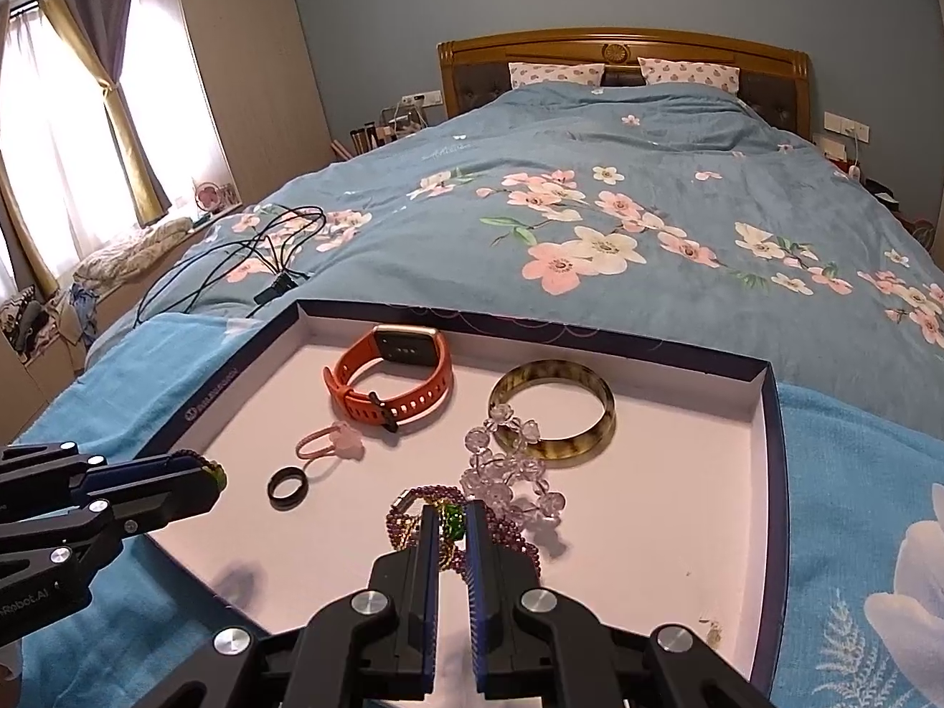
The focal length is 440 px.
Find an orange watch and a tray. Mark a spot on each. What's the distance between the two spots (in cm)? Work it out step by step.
Orange watch: at (388, 342), depth ≈ 25.2 cm
Tray: at (675, 520), depth ≈ 15.9 cm
Difference across the image ≈ 15.2 cm
Depth difference = 25.2 − 15.9 = 9.3 cm
Straight-line distance = √(difference across the image² + depth difference²) = √(15.2² + 9.3²) = 17.8 cm
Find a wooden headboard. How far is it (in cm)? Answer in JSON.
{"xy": [475, 67], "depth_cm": 167.8}
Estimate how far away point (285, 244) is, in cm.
80.3
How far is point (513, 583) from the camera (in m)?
0.087
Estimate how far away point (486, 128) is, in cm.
126.8
